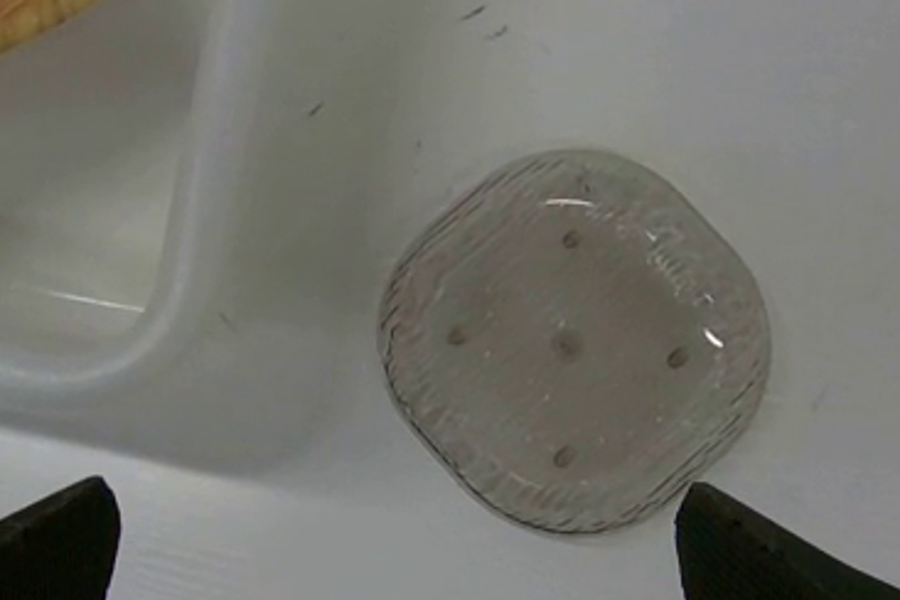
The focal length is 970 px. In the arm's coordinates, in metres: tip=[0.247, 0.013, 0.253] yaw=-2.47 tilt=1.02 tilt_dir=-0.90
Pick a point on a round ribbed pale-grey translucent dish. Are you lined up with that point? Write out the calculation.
Round ribbed pale-grey translucent dish: pixel (576, 333)
Going straight down, the gripper lands at: (421, 516)
Error right in the picture ≈ 0.063 m
Error up in the picture ≈ 0.075 m
Picture right, in the arm's axes = (cos(yaw), sin(yaw)) = (cos(-2.47), sin(-2.47)) = (-0.783, -0.622)
Picture up, in the arm's axes = (-sin(yaw), cos(yaw)) = (0.622, -0.783)
Move = error right * picture right + error up * picture up = 0.063 * (-0.783, -0.622) + 0.075 * (0.622, -0.783) = (-0.003, -0.098) m
Target = tip + move = (0.247, 0.013) + (-0.003, -0.098) = (0.244, -0.085) m
Length of the move = sqrt((-0.003)^2 + (-0.098)^2) = 0.098 m
Lined up (within 0.02 m)? 0.098 >= 0.02, so no
